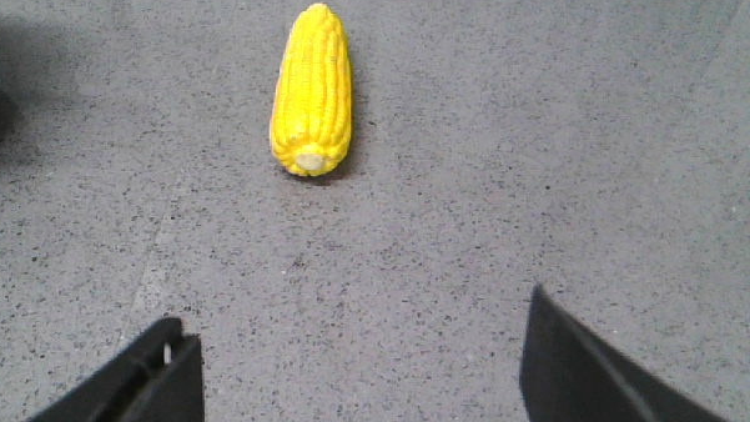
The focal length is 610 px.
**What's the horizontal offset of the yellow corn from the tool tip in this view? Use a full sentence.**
The horizontal offset in the image from the tool tip to the yellow corn is 2.7cm to the left.

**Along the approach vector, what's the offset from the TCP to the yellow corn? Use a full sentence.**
For the fingertips to be even with the yellow corn, the arm must advance 26.3cm.

